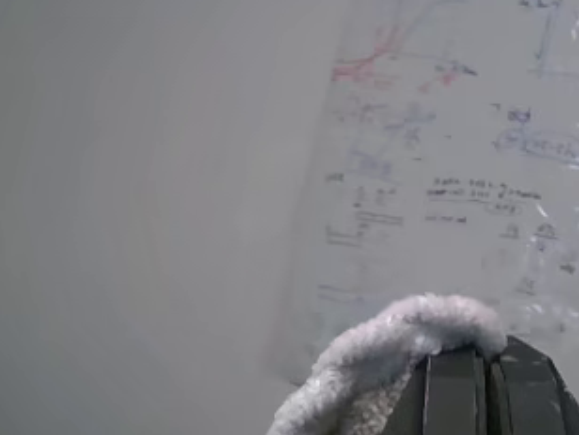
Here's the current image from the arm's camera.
Question: Camera-wise, the surface at (341, 181) or the surface at (106, 215), which is closer?
Answer: The surface at (341, 181)

Question: The surface at (89, 32) and the surface at (452, 80): which of them is farther from the lens?
Answer: The surface at (89, 32)

Question: Tell me which of the surface at (126, 132) and the surface at (448, 55) sits nearer to the lens.
Answer: The surface at (448, 55)

Question: What is the distance between the camera and the surface at (17, 170)?
Answer: 196 cm

Question: How far is it from the surface at (106, 215) over to the surface at (448, 55)?
Answer: 87 cm

